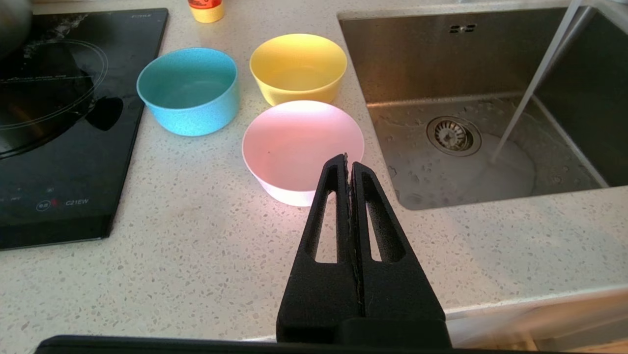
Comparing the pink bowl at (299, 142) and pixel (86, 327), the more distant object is the pink bowl at (299, 142).
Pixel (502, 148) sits 27.2 inches from the camera.
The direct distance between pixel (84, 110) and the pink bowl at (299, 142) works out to 11.0 inches.
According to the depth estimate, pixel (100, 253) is 11.8 inches from the camera.
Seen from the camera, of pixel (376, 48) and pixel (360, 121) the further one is pixel (376, 48).
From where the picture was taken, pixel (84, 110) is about 16.0 inches away.
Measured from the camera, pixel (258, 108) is 16.4 inches away.
